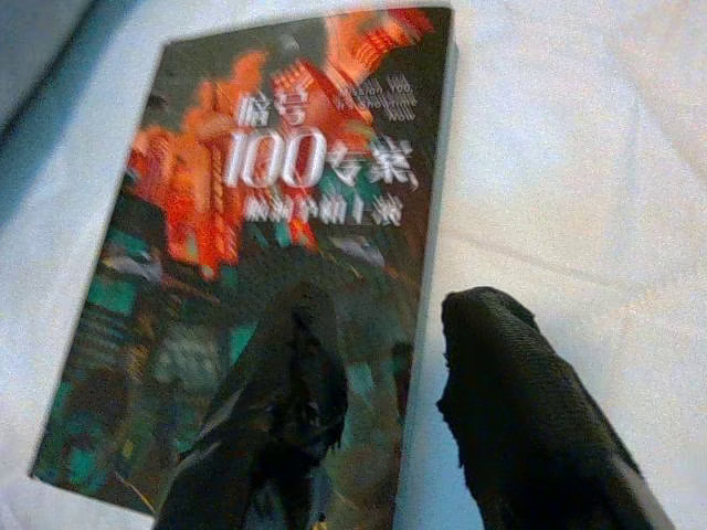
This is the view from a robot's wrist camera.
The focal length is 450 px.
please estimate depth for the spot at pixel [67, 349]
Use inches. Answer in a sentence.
From the lens, the spot at pixel [67, 349] is about 7 inches away.
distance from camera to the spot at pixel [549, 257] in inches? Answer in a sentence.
The z-distance from the camera to the spot at pixel [549, 257] is 6 inches.
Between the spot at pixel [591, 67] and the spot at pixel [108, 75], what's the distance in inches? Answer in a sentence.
The spot at pixel [591, 67] and the spot at pixel [108, 75] are 9 inches apart.
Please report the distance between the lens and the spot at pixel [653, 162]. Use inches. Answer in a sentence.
The camera sees the spot at pixel [653, 162] at a depth of 6 inches.
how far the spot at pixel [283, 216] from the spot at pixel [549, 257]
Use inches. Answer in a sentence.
The straight-line distance between the spot at pixel [283, 216] and the spot at pixel [549, 257] is 4 inches.
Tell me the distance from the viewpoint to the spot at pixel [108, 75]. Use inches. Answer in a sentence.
As far as I can tell, the spot at pixel [108, 75] is 10 inches from the camera.
